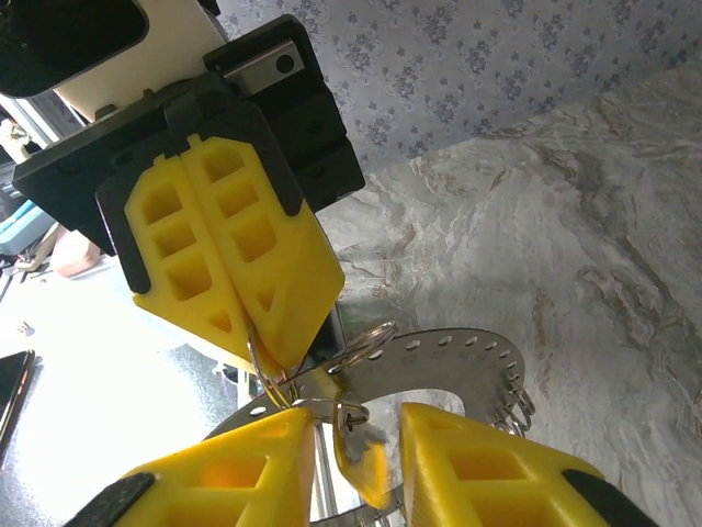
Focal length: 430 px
Q: Find the depth of point column 619, row 56. [centimeters] Return JSON.
A: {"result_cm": 69.3}
Q: How much farther off is point column 97, row 335 than point column 258, row 471? [centimeters] Return JSON.
A: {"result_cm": 51.9}
Q: Could you estimate how far point column 117, row 434 is from the camera? [centimeters] Return JSON.
A: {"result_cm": 47.6}
